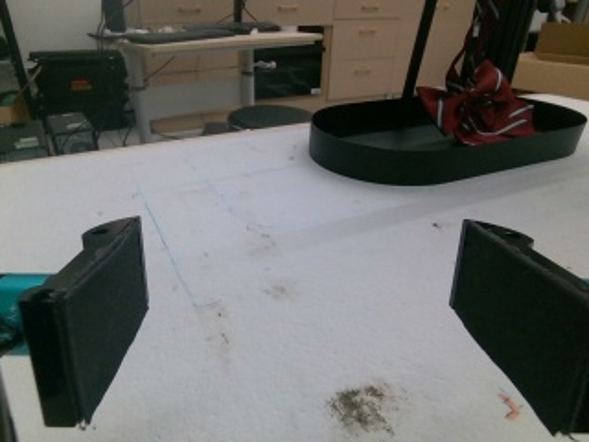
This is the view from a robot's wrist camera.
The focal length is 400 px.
> Point to the tray, then give the depth in mm.
(383, 153), 324 mm
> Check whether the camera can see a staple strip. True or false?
false
